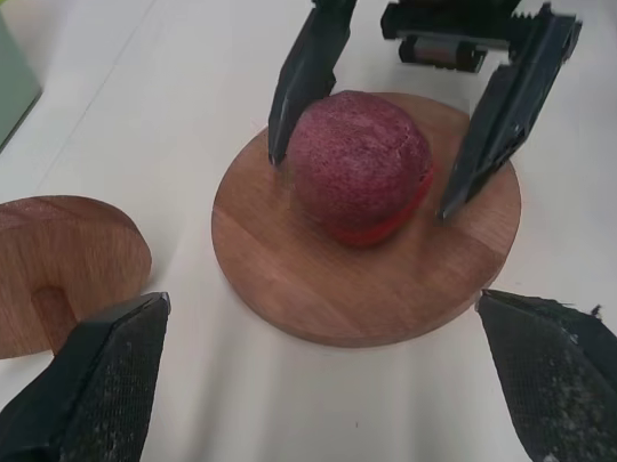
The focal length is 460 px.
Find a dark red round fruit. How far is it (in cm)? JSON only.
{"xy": [359, 154], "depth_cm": 16.1}
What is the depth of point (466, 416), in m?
0.17
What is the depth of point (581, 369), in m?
0.07
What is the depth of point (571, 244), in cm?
18.7
